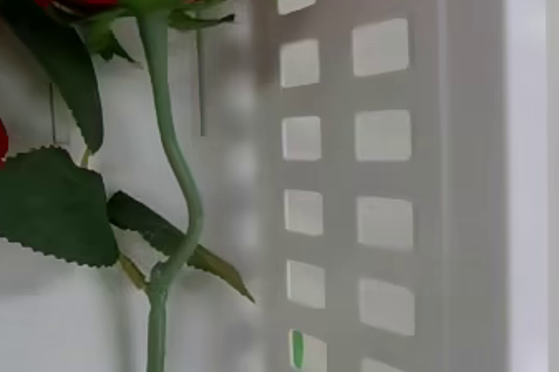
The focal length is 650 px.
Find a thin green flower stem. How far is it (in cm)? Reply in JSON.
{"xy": [155, 32], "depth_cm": 17.3}
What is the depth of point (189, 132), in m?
0.227
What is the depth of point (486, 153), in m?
0.159
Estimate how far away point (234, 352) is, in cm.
23.9
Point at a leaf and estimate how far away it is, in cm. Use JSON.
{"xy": [47, 201], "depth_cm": 17.3}
